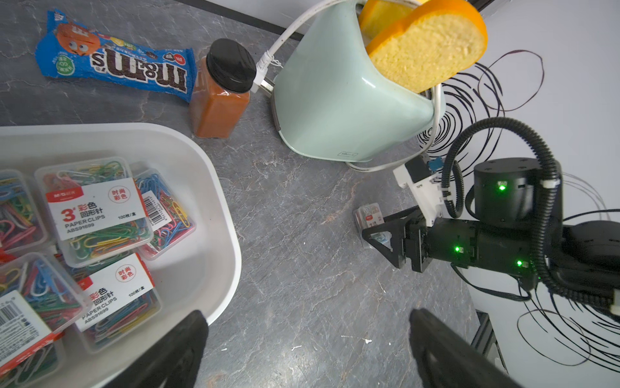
(1) Suppose the camera were aimed squarely at the black lid. Which way, right or left, should it pan to center the blue candy packet @ (76, 51)?
Solution: left
(2) Suppose I rotate this shot 90° counterclockwise to make it portrait. Will the black lid sit lower or higher in the frame than the blue candy packet @ (76, 51)?
Solution: higher
